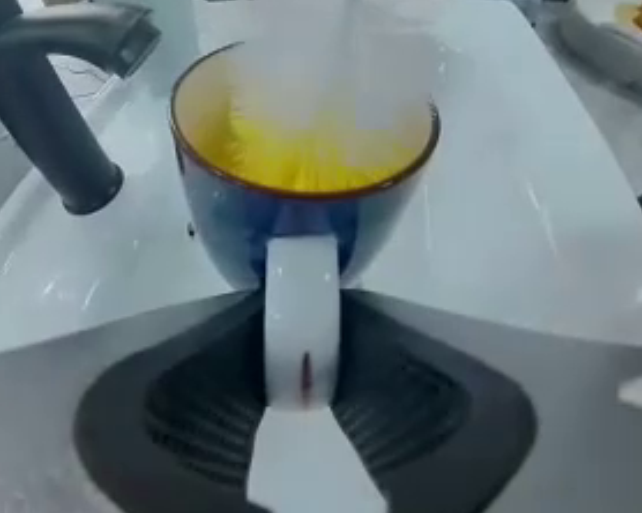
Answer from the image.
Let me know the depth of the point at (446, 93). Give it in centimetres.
23.5 cm.
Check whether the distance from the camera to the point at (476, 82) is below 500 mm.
Yes.
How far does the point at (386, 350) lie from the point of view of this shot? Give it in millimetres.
88 mm.
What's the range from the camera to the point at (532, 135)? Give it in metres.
0.207 m.
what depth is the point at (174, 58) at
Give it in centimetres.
22.0 cm.
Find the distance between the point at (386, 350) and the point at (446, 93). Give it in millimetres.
218 mm.
